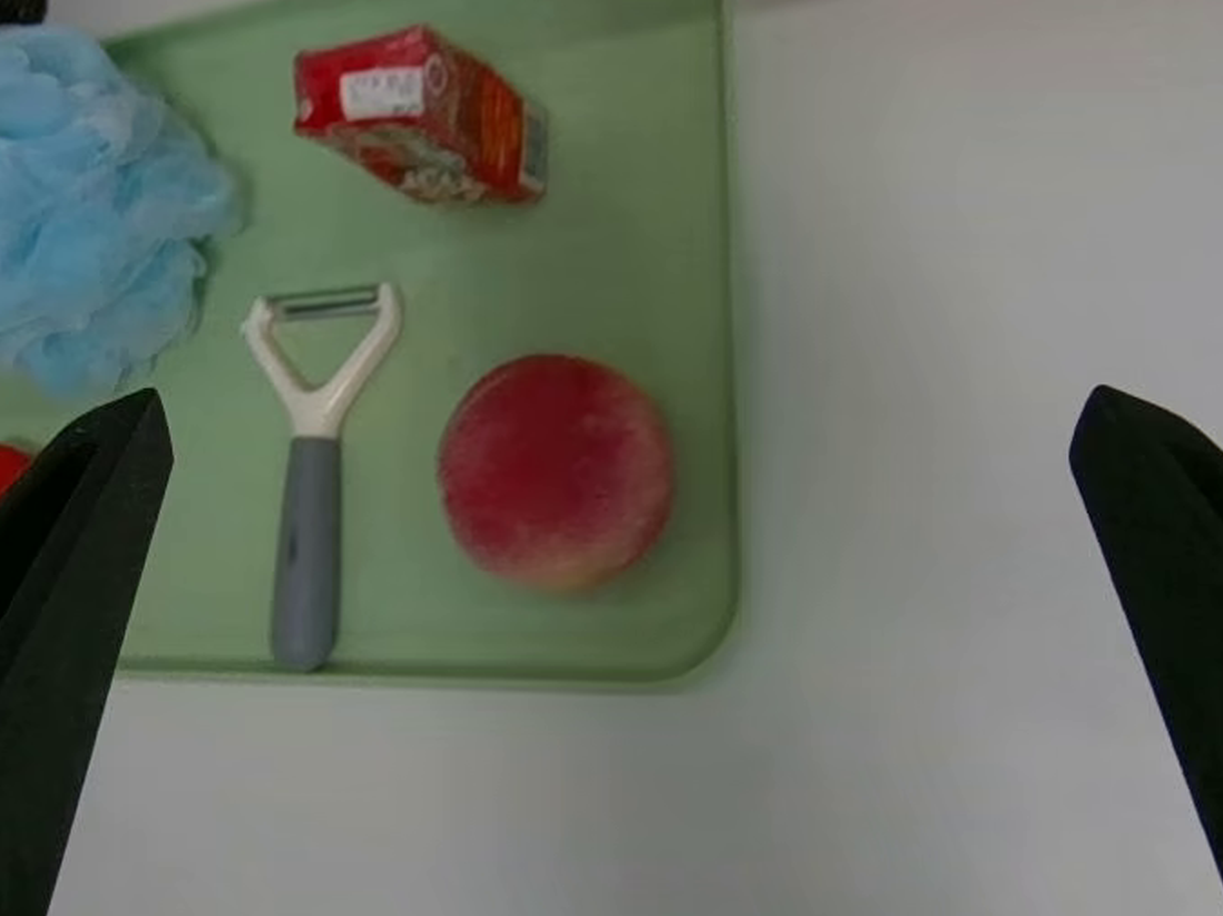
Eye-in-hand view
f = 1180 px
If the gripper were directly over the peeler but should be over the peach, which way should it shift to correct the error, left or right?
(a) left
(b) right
(b) right

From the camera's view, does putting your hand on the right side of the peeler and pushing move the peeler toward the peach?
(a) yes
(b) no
(b) no

